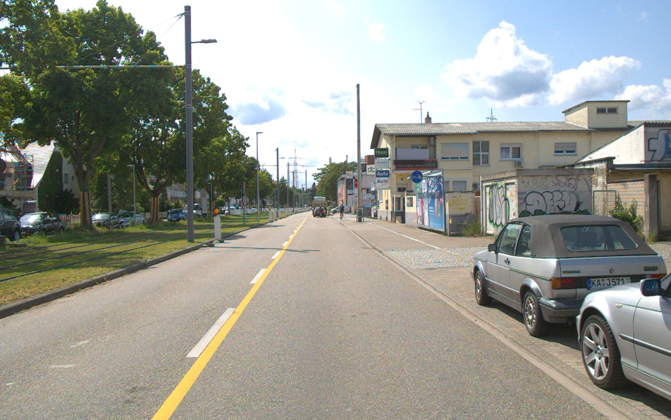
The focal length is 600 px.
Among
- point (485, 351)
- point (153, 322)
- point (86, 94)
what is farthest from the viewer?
point (86, 94)

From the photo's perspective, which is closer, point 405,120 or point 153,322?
point 153,322

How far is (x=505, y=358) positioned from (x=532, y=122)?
165 feet

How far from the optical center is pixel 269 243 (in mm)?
24153

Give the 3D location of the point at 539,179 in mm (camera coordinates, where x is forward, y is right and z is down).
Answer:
(23283, 7956, -1152)

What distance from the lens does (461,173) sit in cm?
5130

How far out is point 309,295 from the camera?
1043cm

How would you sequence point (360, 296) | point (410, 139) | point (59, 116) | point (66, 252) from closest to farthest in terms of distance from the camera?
point (360, 296), point (66, 252), point (59, 116), point (410, 139)

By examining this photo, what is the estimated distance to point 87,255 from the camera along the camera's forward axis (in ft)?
68.1

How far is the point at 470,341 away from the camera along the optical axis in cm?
702

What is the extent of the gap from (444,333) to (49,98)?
1282 inches

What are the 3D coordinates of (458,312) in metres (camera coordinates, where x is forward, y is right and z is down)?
(9.08, 1.87, 1.47)

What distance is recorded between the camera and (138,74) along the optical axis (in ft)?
122

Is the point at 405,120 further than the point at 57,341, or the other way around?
the point at 405,120

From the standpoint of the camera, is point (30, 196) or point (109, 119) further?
point (30, 196)

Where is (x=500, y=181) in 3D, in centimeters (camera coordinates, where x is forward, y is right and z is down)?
(2539, 700, -114)

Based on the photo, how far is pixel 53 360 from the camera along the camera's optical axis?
20.7ft

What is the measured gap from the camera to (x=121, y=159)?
5111 centimetres

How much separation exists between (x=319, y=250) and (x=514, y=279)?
13.1 meters

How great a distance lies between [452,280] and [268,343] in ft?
21.1

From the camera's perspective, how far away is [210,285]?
1192 centimetres

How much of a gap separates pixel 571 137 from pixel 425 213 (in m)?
24.5

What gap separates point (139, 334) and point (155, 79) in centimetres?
3262
